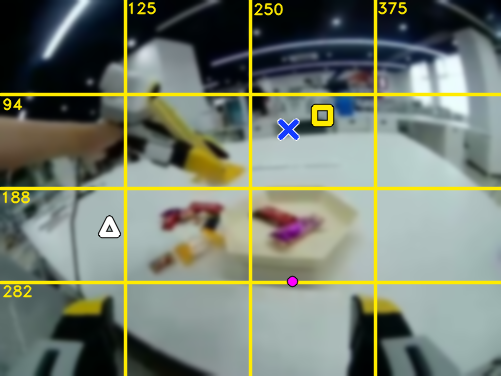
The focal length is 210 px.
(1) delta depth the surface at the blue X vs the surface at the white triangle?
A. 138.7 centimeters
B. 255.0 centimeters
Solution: B. 255.0 centimeters
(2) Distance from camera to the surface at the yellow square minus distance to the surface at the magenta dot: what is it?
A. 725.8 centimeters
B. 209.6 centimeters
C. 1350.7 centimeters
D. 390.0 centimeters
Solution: B. 209.6 centimeters
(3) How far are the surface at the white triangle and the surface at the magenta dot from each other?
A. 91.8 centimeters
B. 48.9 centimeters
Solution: B. 48.9 centimeters
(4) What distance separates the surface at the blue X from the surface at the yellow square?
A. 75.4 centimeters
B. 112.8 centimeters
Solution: A. 75.4 centimeters
